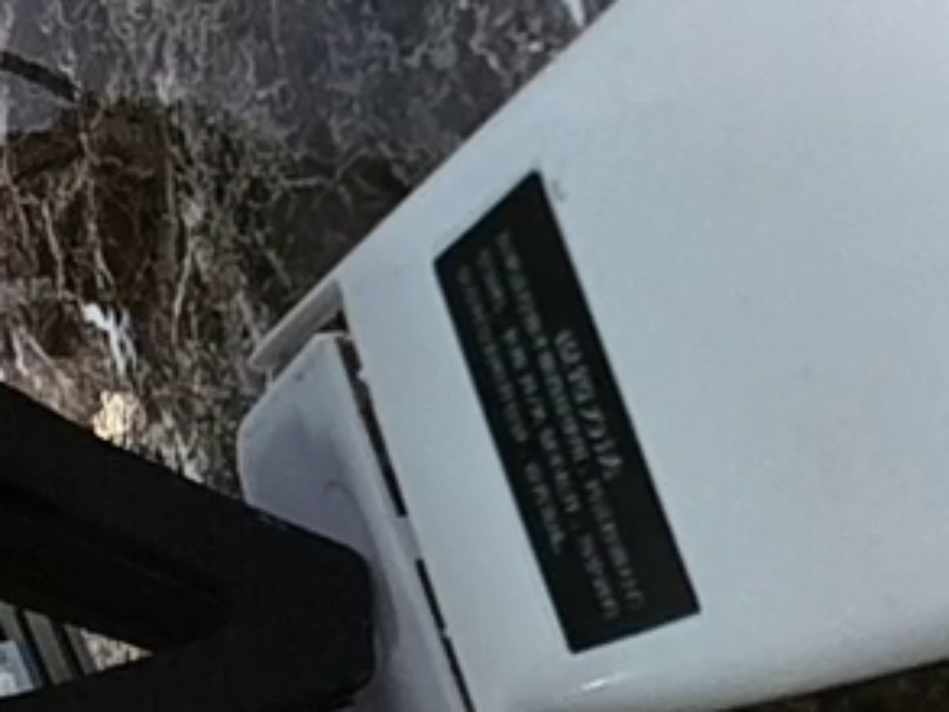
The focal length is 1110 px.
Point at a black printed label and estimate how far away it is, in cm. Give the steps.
Pixel: (578, 470)
Endpoints: (482, 217), (636, 633)
Apparent size = √((636 - 482)² + (633 - 217)²) = 444 px
Actual size ≈ 3.6 cm
Distance = focal length · actual size / apparent size = 1110 · 3.6 / 444 = 9.0 cm
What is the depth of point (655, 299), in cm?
8.0
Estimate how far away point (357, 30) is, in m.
0.140
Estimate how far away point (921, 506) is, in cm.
6.6
